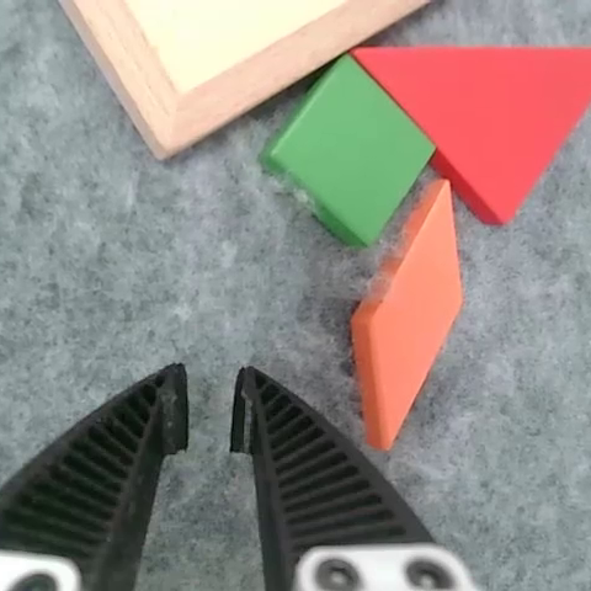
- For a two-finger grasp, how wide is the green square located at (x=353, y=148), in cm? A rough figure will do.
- 3cm.
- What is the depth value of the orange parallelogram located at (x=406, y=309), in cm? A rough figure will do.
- 14cm.
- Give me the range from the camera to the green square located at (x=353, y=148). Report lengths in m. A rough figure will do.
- 0.13m.
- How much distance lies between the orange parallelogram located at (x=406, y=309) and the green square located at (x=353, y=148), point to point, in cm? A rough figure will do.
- 4cm.
